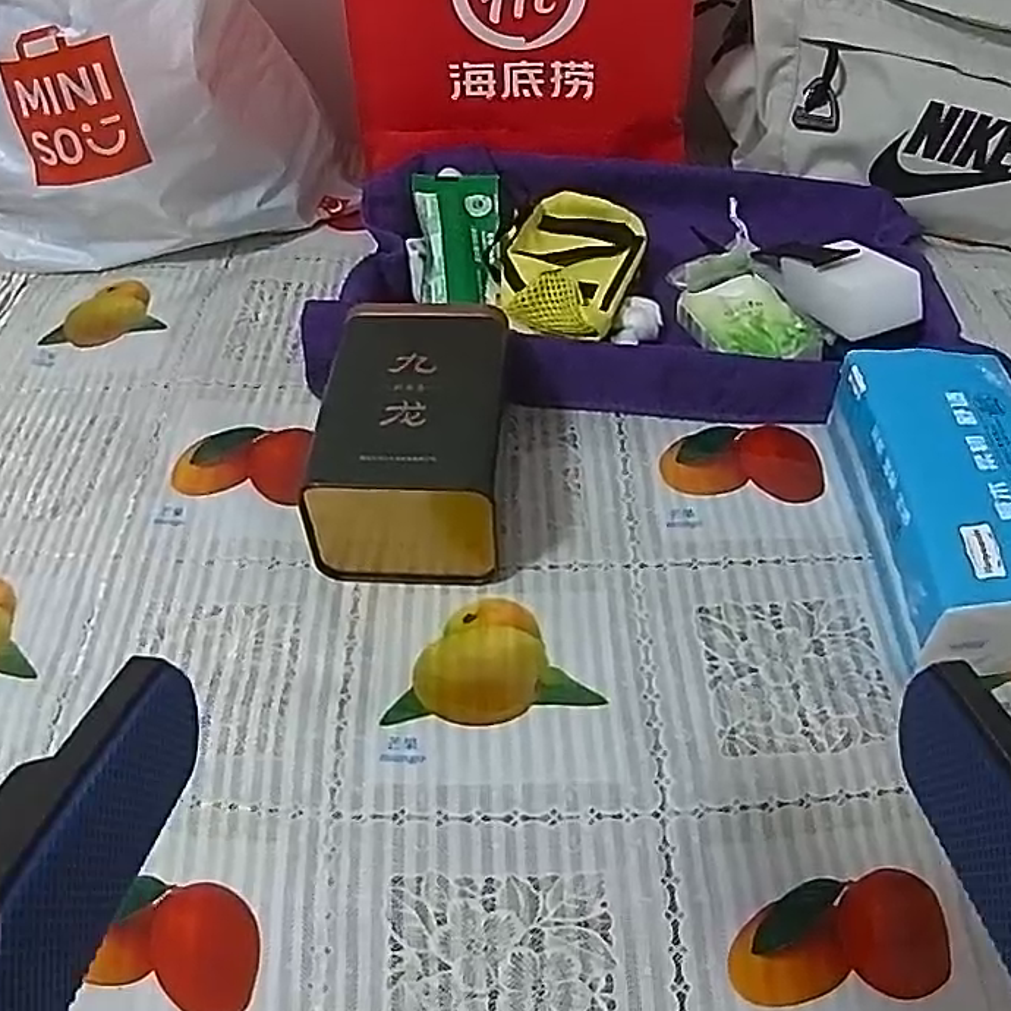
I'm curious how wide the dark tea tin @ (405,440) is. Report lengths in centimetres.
7.8 cm
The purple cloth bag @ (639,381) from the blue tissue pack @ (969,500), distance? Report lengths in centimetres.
17.8 cm
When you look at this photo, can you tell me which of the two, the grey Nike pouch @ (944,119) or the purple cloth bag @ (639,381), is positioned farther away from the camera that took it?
The grey Nike pouch
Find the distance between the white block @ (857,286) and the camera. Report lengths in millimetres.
481 mm
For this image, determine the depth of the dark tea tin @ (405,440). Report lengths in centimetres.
36.5 cm
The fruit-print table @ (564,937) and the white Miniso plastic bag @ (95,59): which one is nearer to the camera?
The fruit-print table
